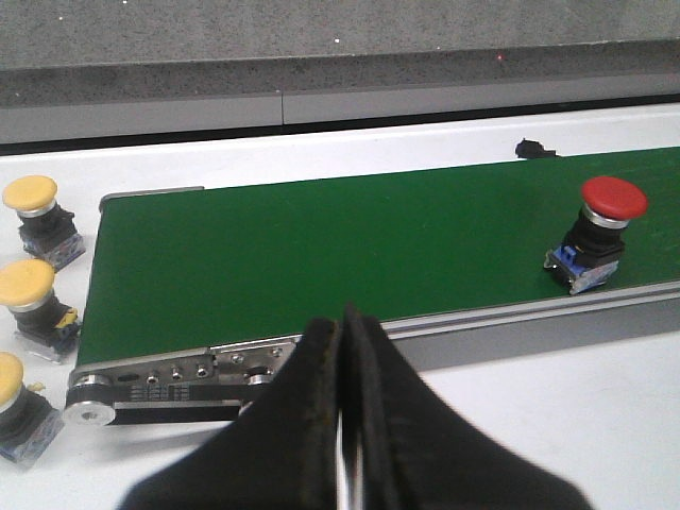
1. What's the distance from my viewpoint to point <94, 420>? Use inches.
11.7 inches
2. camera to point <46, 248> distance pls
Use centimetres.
42.4 centimetres
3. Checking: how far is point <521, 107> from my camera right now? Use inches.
25.6 inches
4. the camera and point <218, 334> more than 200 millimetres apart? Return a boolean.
true
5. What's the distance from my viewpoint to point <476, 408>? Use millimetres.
372 millimetres
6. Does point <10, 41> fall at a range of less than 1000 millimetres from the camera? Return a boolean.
true
